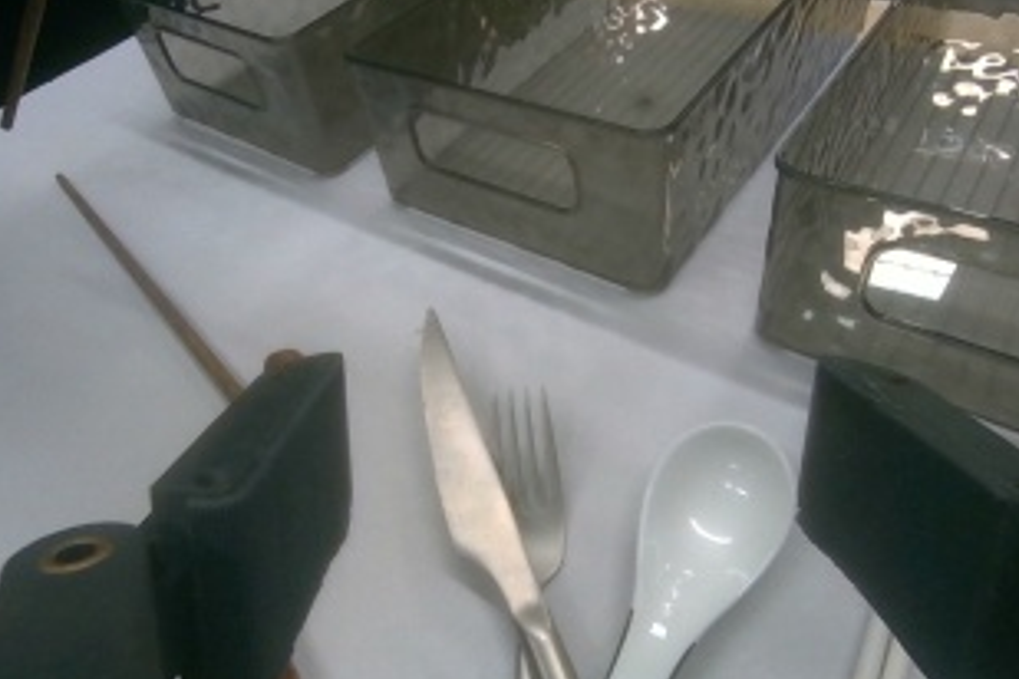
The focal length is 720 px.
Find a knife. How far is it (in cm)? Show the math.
Location: (479, 515)
Endpoints: (457, 542), (513, 521)
Apparent size = √((513 − 457)² + (542 − 521)²) = 60 px
Physical size ≈ 1.8 cm
Distance from the camera = focal length × physical size / apparent size = 720 × 1.8 / 60 = 21.6 cm
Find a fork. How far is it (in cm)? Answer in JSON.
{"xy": [522, 426], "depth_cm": 25.9}
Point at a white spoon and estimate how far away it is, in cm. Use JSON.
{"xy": [723, 489], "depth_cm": 21.7}
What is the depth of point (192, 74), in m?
0.399
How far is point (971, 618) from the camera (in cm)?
6.8
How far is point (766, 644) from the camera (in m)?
0.199
